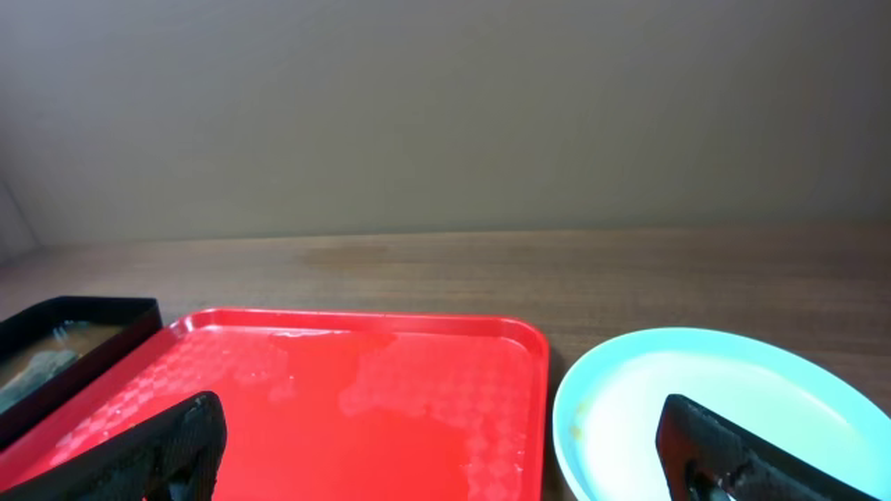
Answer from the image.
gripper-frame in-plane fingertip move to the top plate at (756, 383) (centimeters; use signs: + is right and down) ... 21.8, 14.3
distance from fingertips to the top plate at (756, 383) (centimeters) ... 31.3
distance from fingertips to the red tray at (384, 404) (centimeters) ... 27.7
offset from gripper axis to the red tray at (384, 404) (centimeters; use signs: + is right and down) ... -4.6, 18.7
